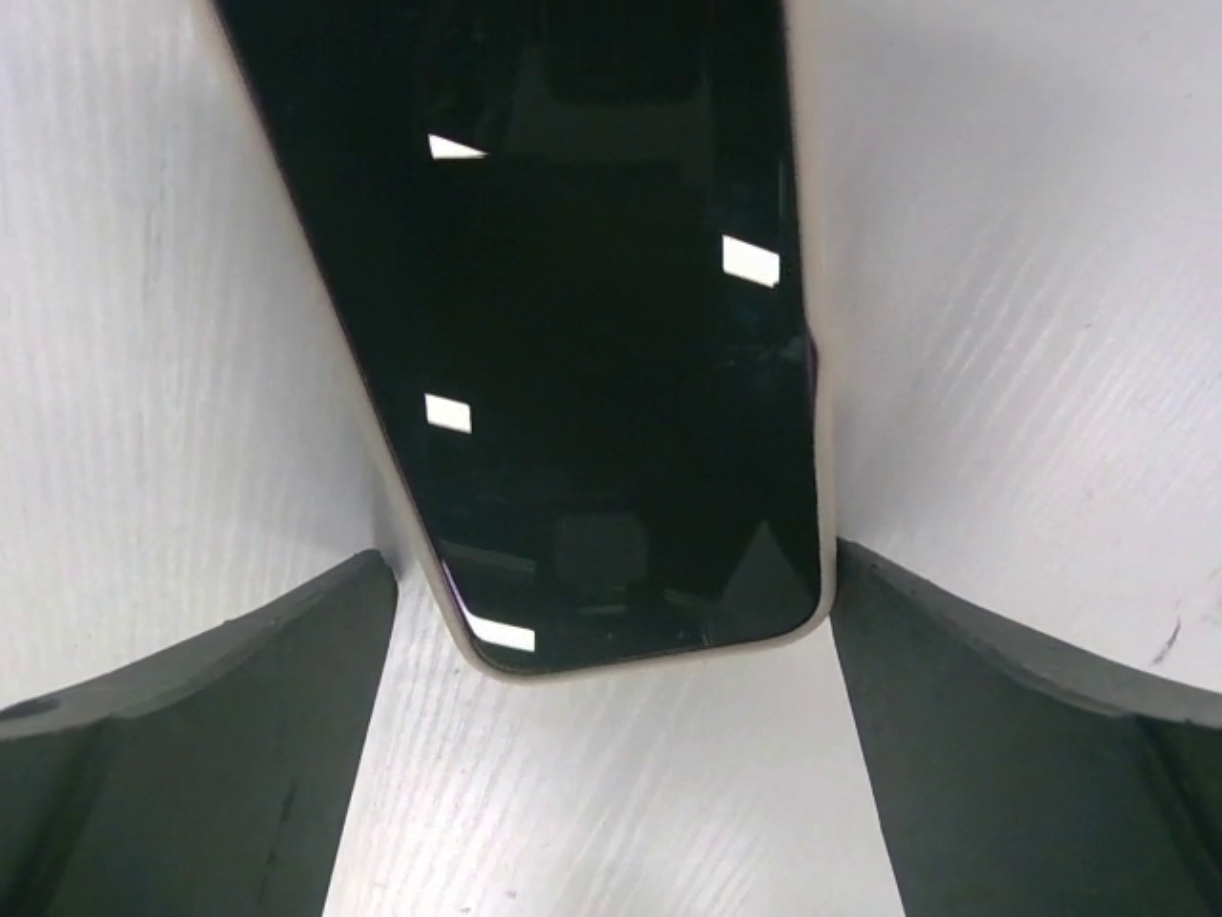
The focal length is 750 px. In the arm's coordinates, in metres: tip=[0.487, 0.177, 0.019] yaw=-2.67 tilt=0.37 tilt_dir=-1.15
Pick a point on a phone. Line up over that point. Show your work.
Phone: pixel (545, 190)
Going straight down, the gripper lands at: (606, 556)
Gap right in the picture ≈ -0.007 m
Gap up in the picture ≈ 0.071 m
Picture right, in the arm's axes = (cos(yaw), sin(yaw)) = (cos(-2.67), sin(-2.67)) = (-0.891, -0.454)
Picture up, in the arm's axes = (-sin(yaw), cos(yaw)) = (0.454, -0.891)
Move = gap right · picture right + gap up · picture up = -0.007 · (-0.891, -0.454) + 0.071 · (0.454, -0.891) = (0.038, -0.060) m
New position = tip + move = (0.487, 0.177) + (0.038, -0.060) = (0.525, 0.117) m
Distance to move = √(0.038² + (-0.060)²) = 0.071 m
Lined up to begin with (within 0.02 m)? 0.071 ≥ 0.02, so no
